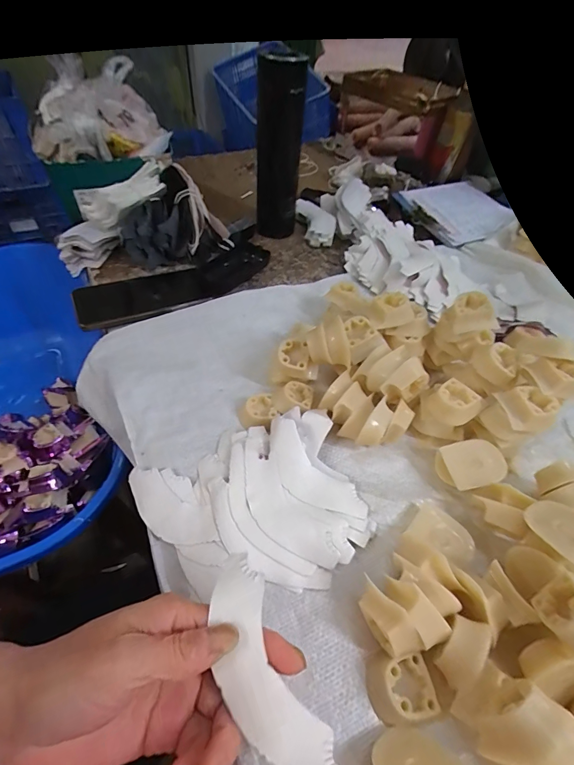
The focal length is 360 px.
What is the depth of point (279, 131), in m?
0.507
